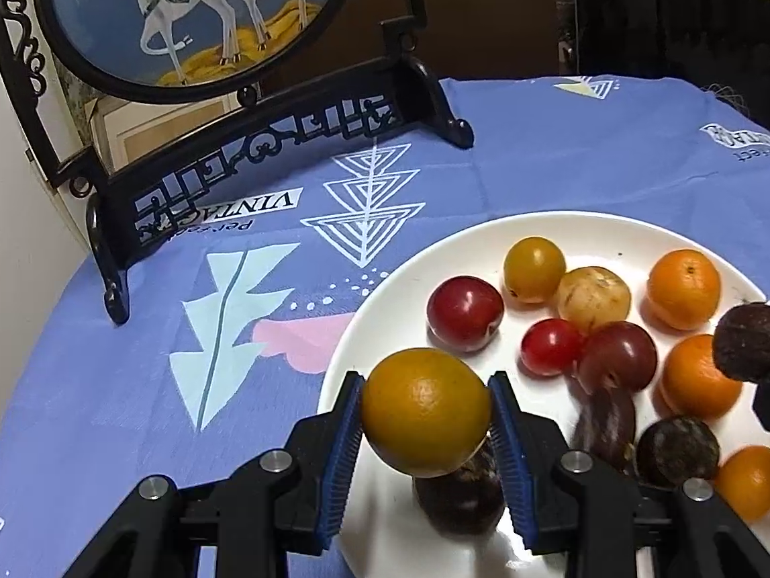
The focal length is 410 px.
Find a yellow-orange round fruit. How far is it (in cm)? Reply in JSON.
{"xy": [426, 412], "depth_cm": 9.4}
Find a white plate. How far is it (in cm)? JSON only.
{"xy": [404, 553], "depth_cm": 13.8}
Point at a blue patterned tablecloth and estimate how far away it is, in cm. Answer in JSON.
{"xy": [129, 392], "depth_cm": 23.0}
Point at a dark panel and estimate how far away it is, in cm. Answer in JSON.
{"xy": [699, 29], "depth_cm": 79.4}
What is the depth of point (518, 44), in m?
0.95
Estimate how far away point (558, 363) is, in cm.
19.1
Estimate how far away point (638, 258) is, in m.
0.24
